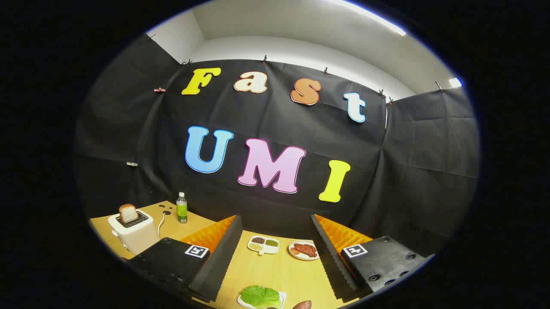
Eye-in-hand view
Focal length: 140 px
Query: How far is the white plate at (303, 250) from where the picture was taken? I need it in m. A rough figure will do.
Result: Around 0.55 m.
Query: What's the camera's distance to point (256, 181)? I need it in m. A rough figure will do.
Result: Around 0.78 m.
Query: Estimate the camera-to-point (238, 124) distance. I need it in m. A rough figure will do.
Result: Around 0.79 m.
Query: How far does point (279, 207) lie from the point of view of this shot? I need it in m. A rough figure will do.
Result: Around 0.78 m.
